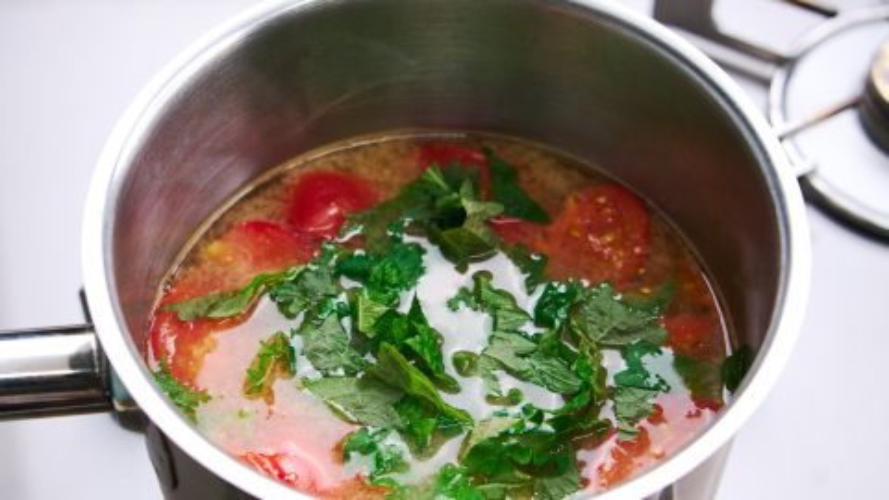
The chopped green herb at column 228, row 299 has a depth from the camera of 57 centimetres.
